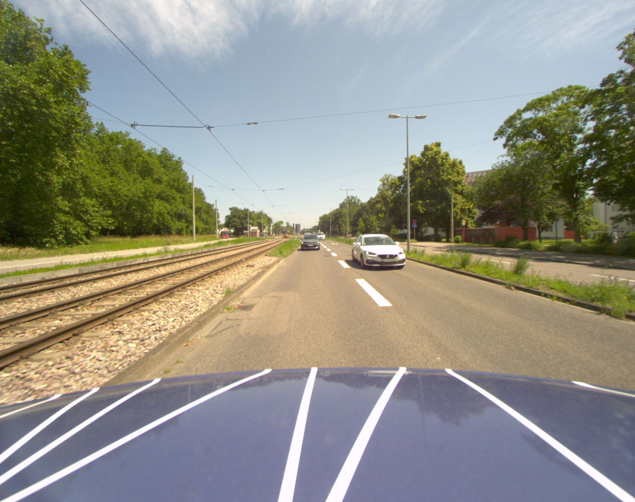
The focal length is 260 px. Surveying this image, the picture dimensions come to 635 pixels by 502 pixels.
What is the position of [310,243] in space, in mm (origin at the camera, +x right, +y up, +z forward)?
(-654, 759, 24250)

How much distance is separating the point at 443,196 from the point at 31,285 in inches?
1874

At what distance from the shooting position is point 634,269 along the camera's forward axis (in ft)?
35.7

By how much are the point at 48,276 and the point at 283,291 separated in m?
8.01

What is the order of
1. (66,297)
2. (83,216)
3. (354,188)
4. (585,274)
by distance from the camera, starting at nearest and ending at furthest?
(66,297) → (585,274) → (83,216) → (354,188)

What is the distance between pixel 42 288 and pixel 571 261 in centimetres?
2205

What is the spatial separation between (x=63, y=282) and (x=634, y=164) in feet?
94.6

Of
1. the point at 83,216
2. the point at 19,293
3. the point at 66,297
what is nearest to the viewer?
the point at 66,297

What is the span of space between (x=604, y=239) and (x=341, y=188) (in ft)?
99.2

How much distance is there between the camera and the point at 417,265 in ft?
40.3

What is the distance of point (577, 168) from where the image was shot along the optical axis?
17726 mm

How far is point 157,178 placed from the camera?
56.8 metres

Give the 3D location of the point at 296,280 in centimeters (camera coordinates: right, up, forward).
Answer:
(-76, -105, 947)

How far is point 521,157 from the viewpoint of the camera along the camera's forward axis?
985 inches

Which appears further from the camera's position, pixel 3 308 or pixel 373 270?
pixel 373 270

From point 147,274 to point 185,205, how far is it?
59176mm

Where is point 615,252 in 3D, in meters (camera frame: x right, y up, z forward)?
(18.06, -0.03, 16.09)

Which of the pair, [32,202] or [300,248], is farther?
[300,248]

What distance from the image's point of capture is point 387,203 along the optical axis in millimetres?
69975

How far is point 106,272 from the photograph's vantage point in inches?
437

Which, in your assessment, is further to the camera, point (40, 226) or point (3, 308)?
point (40, 226)

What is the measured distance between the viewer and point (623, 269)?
36.8 ft

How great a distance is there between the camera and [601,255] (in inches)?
642
